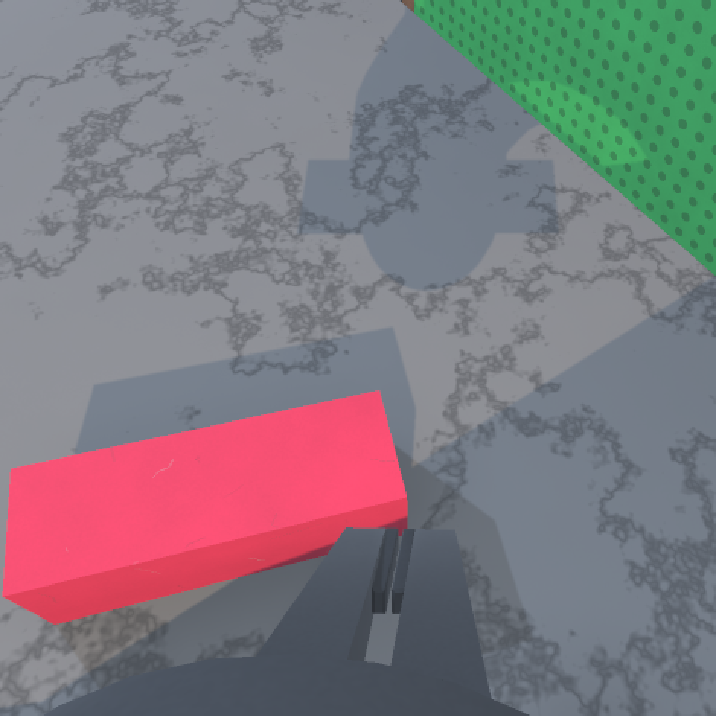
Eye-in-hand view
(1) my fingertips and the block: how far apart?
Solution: Around 10.9 centimeters to the block.
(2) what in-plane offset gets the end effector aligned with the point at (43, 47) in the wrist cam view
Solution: Roughly 21.8 centimeters left and 14.6 centimeters up.
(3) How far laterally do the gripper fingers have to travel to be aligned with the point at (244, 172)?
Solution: 9.4 centimeters left, approximately.
